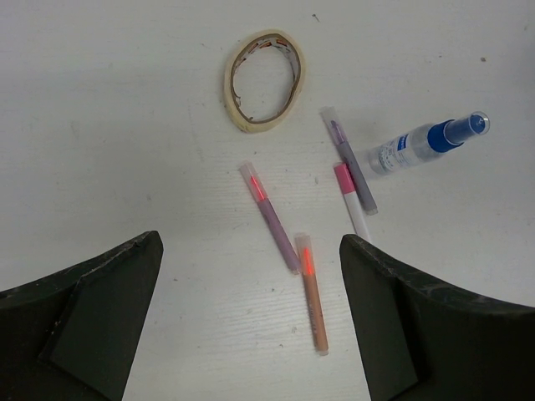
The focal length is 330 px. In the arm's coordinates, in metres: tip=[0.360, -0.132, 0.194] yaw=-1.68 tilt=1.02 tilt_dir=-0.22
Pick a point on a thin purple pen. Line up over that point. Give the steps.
Thin purple pen: pixel (249, 175)
Going straight down, the gripper lands at: (224, 242)
Offset right in the image ≈ 0.023 m
Offset up in the image ≈ 0.066 m
Image right, in the arm's axes = (cos(yaw), sin(yaw)) = (cos(-1.68), sin(-1.68)) = (-0.109, -0.994)
Image up, in the arm's axes = (-sin(yaw), cos(yaw)) = (0.994, -0.109)
Move = offset right * image right + offset up * image up = 0.023 * (-0.109, -0.994) + 0.066 * (0.994, -0.109) = (0.063, -0.030) m
Goal = tip + move = (0.360, -0.132) + (0.063, -0.030) = (0.423, -0.162) m
Length of the move = sqrt(0.063^2 + (-0.030)^2) = 0.070 m
Lined up before moving (within 0.02 m)? 0.070 >= 0.02, so no
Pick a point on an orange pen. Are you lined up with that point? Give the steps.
Orange pen: pixel (303, 244)
Going straight down, the gripper lands at: (224, 242)
Offset right in the image ≈ 0.079 m
Offset up in the image ≈ -0.001 m
Image right, in the arm's axes = (cos(yaw), sin(yaw)) = (cos(-1.68), sin(-1.68)) = (-0.109, -0.994)
Image up, in the arm's axes = (-sin(yaw), cos(yaw)) = (0.994, -0.109)
Move = offset right * image right + offset up * image up = 0.079 * (-0.109, -0.994) + (-0.001) * (0.994, -0.109) = (-0.010, -0.078) m
Goal = tip + move = (0.360, -0.132) + (-0.010, -0.078) = (0.350, -0.210) m
Length of the move = sqrt((-0.010)^2 + (-0.078)^2) = 0.079 m
Lined up (within 0.02 m)? 0.079 >= 0.02, so no
